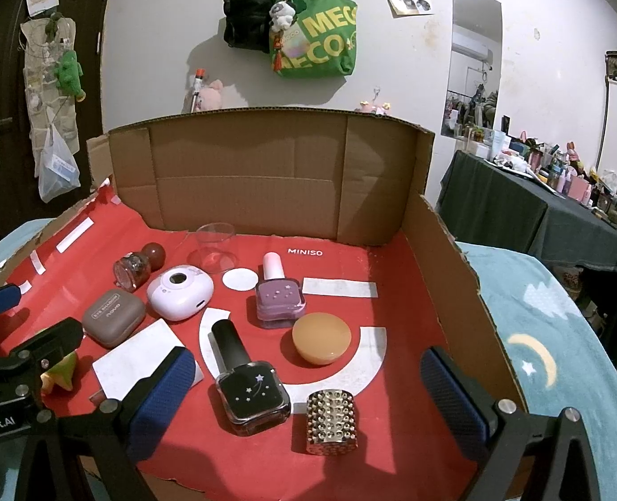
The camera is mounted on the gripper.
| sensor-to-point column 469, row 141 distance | 106 centimeters. |
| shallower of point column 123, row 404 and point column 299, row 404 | Point column 123, row 404. |
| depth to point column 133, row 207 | 29 centimeters. |
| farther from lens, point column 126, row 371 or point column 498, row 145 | Point column 498, row 145. |
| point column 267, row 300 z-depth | 19 centimeters. |
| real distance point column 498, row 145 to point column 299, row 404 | 133 centimeters. |
